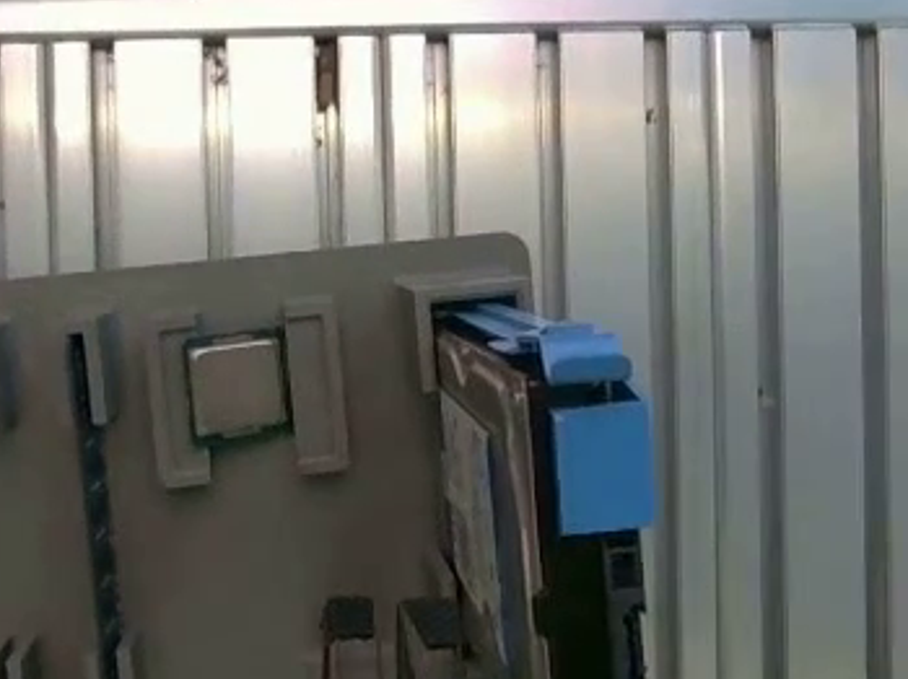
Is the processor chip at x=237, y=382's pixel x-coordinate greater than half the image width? no
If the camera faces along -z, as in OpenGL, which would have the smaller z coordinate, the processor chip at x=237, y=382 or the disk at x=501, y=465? the processor chip
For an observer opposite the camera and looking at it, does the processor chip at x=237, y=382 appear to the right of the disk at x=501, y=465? yes
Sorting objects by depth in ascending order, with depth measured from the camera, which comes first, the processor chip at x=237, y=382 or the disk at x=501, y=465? the disk
